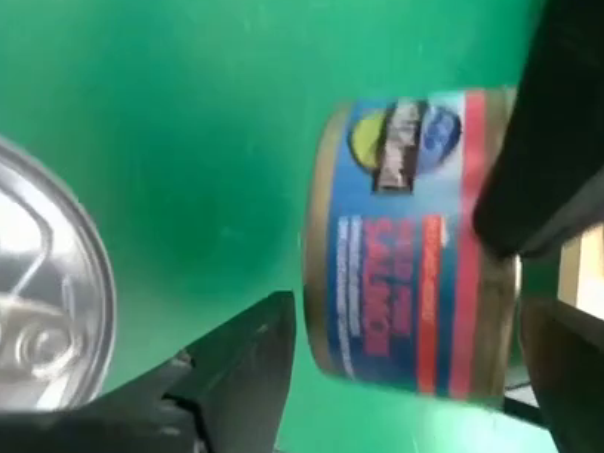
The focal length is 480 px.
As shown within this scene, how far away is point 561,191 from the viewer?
84 mm

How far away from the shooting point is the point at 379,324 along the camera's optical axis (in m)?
0.11

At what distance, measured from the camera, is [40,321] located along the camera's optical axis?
11.9cm

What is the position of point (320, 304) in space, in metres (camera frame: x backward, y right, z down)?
(-0.119, 0.005, 0.019)

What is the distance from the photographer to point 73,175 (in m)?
0.15

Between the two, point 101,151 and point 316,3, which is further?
point 316,3

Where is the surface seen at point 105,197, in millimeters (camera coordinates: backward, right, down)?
(-153, -58, -9)

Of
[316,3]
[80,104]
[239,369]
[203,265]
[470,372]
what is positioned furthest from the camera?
[316,3]

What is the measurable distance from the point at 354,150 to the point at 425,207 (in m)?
0.02

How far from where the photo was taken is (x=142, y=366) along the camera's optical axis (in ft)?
0.53

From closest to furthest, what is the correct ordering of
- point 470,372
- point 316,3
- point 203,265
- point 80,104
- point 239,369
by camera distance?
point 239,369, point 470,372, point 80,104, point 203,265, point 316,3

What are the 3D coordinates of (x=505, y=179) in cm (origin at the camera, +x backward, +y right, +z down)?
(-9.5, 4.2, -1.0)

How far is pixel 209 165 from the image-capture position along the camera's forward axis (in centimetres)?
17.2

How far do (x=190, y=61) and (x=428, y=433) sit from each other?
209mm

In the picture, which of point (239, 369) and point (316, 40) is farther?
point (316, 40)

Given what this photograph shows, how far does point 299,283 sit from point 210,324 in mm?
40

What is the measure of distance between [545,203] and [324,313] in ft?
0.19

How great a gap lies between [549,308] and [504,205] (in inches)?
0.89

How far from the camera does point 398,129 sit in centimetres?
11.4

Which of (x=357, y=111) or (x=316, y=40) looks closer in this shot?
(x=357, y=111)

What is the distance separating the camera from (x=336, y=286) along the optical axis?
0.12 m

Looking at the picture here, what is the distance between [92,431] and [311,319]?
8.3 centimetres

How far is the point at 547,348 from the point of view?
0.294 feet
